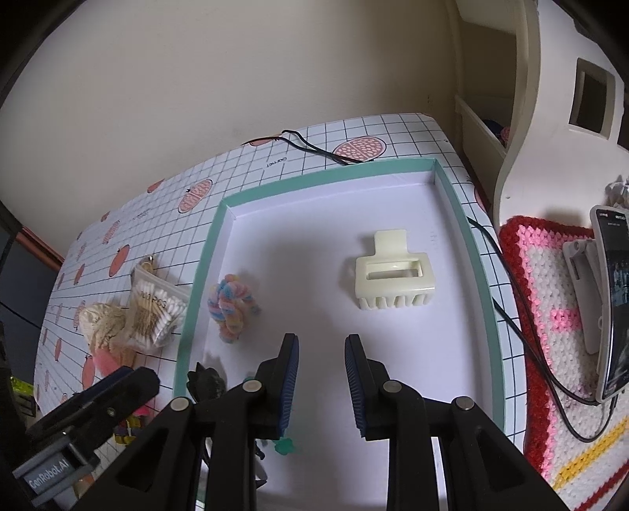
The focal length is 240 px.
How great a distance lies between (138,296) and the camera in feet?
0.673

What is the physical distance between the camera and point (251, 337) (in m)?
0.189

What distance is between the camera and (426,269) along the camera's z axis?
14.4 cm

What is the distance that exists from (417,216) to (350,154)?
132mm

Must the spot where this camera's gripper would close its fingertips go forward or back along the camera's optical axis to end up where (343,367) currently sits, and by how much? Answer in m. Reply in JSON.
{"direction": "forward", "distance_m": 0.030}

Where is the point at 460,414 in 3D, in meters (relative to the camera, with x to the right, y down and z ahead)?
(0.047, 0.045, 0.061)

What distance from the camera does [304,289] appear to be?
19.6 centimetres

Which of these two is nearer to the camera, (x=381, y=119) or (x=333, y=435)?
(x=333, y=435)

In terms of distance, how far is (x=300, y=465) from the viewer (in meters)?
0.132

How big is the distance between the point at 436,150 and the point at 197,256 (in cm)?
31.6

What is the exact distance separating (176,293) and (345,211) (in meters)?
0.185

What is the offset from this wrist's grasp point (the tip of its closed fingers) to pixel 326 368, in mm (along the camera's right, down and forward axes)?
(4, 27, 33)

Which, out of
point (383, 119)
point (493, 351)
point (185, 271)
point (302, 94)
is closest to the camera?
point (493, 351)

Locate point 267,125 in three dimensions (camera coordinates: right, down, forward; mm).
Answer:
(-101, -300, 401)

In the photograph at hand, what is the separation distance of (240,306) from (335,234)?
0.101 metres

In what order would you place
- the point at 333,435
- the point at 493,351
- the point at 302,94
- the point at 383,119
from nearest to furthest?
the point at 493,351 → the point at 333,435 → the point at 383,119 → the point at 302,94

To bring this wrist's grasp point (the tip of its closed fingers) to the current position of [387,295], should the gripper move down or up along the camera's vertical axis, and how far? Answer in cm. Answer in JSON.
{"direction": "up", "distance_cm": 2.5}

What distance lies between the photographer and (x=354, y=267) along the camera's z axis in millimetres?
192

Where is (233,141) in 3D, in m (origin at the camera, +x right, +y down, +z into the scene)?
(-0.181, -0.288, 0.431)

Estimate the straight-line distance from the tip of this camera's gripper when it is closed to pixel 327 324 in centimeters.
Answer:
4.8

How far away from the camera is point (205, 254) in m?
0.216

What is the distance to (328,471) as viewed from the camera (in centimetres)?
12.6

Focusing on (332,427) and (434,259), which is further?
(434,259)

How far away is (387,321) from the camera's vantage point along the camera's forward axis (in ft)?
0.542

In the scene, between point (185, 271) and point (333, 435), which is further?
point (185, 271)

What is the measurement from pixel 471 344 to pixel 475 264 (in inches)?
2.16

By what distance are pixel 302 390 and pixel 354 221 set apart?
0.147 m
